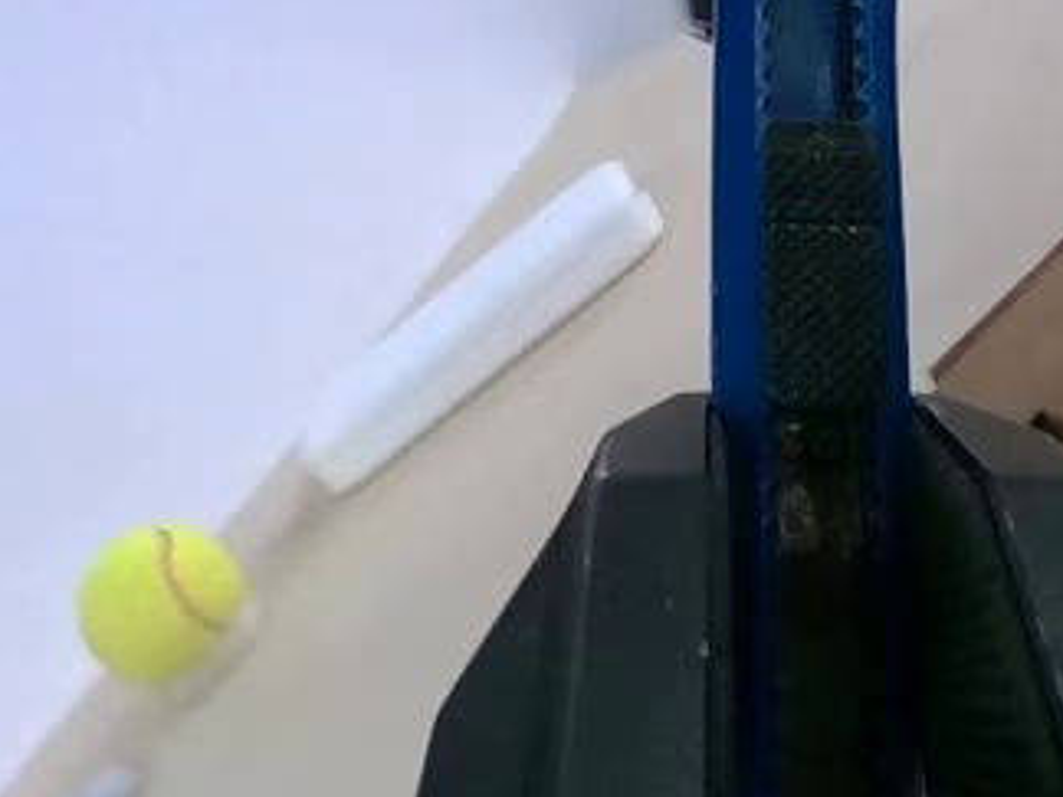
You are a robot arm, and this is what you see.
[request] Would the tennis ball at (162,592) turn out too wide for fingers spreading to 0.03 m? Write 1 for yes and 0 for no.
[reply] 1
[request] left or right: which way should the tennis ball at (162,592) move to be centred horizontally in the shot?
[reply] right
